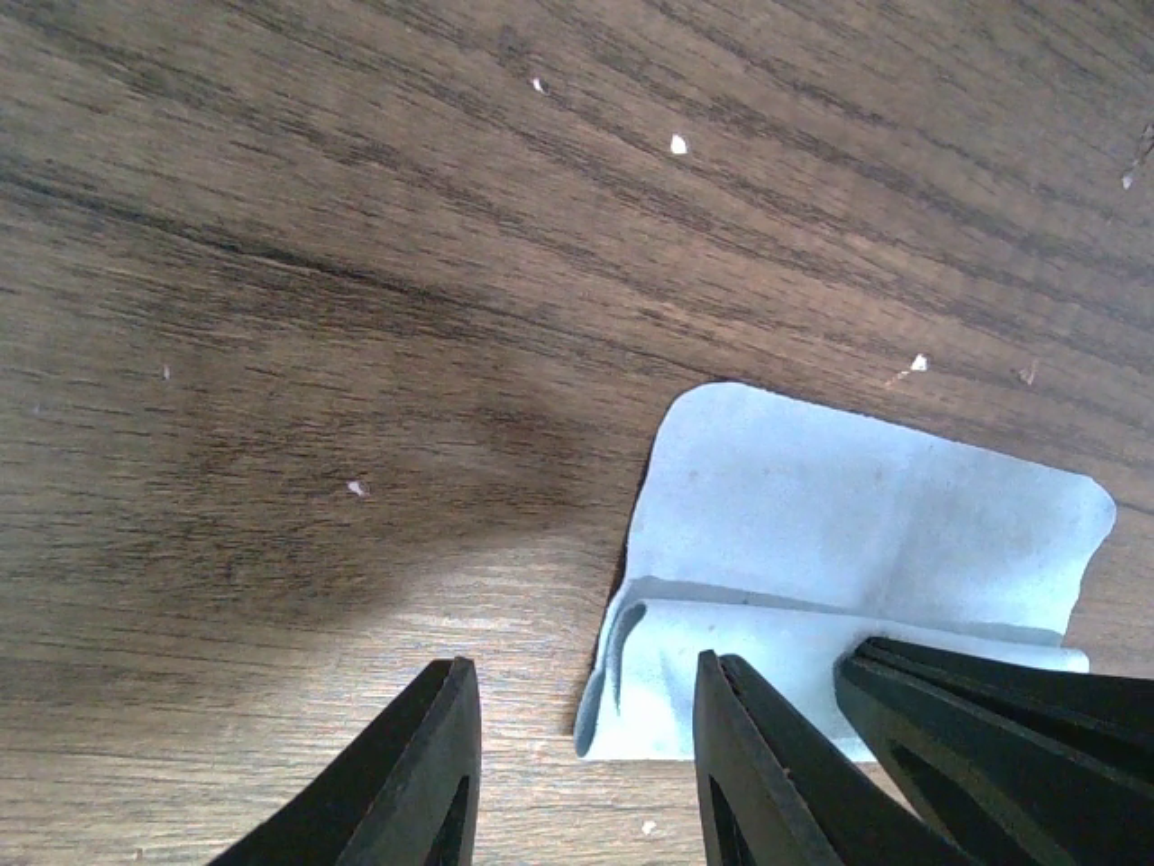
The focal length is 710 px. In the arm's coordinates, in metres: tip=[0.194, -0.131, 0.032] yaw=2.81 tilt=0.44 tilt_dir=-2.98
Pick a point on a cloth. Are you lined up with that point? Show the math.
Cloth: pixel (799, 531)
Where the gripper would land: (525, 610)
Offset right in the image ≈ 0.056 m
Offset up in the image ≈ 0.006 m
Image right, in the arm's axes = (cos(yaw), sin(yaw)) = (cos(2.81), sin(2.81)) = (-0.946, 0.326)
Image up, in the arm's axes = (-sin(yaw), cos(yaw)) = (-0.326, -0.946)
Move = offset right · image right + offset up · image up = 0.056 · (-0.946, 0.326) + 0.006 · (-0.326, -0.946) = (-0.055, 0.013) m
New position = tip + move = (0.194, -0.131) + (-0.055, 0.013) = (0.139, -0.118) m
Distance to move = √((-0.055)² + 0.013²) = 0.057 m
Lined up (within 0.02 m)? 0.057 ≥ 0.02, so no
